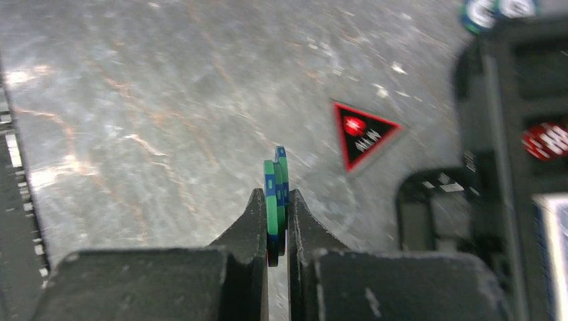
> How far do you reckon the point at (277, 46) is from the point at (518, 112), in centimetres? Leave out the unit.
18.6
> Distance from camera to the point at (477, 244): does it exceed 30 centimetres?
no
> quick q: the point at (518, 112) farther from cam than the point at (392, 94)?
no
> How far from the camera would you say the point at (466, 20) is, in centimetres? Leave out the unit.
24.2
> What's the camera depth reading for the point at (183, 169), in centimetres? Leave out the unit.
25.7
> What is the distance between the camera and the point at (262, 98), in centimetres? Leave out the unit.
25.5
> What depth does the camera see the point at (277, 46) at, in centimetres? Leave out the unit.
25.5
